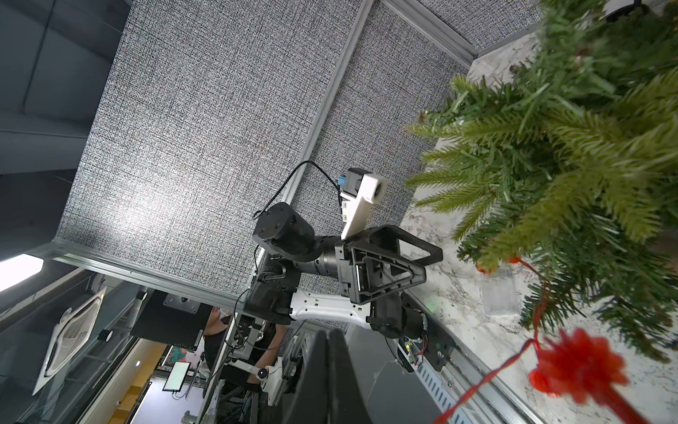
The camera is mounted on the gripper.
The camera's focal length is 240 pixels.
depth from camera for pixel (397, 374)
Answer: It's about 8.3 cm away.
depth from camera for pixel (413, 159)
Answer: It's about 90.9 cm away.
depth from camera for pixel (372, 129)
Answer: It's about 84.6 cm away.
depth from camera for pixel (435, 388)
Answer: It's about 53.4 cm away.
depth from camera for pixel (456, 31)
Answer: It's about 80.4 cm away.
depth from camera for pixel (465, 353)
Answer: It's about 50.4 cm away.
